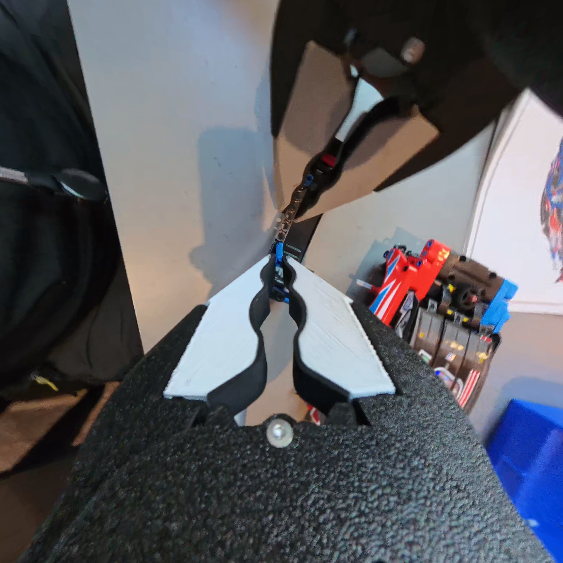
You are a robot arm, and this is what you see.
What distance is the spot at 307,13 from the camera at?
1. 48 millimetres 2. 80 millimetres 3. 29 millimetres 4. 132 millimetres
-> 2
farther from camera: the spot at 393,382 or the spot at 262,238?
1. the spot at 393,382 2. the spot at 262,238
-> 2
If I'm looking through this camera, how far away is the spot at 549,328?
1. 141 millimetres 2. 493 millimetres 3. 263 millimetres 4. 922 millimetres
-> 3
From this vantage point, how far off is the spot at 336,322?
1. 87 millimetres 2. 24 millimetres 3. 166 millimetres 4. 46 millimetres
-> 1
How far is the spot at 336,322 away from the spot at 250,296?
1. 77 millimetres 2. 36 millimetres
-> 2
in the picture how much farther away the spot at 250,296 is than the spot at 152,378
1. 68 millimetres 2. 32 millimetres
-> 2
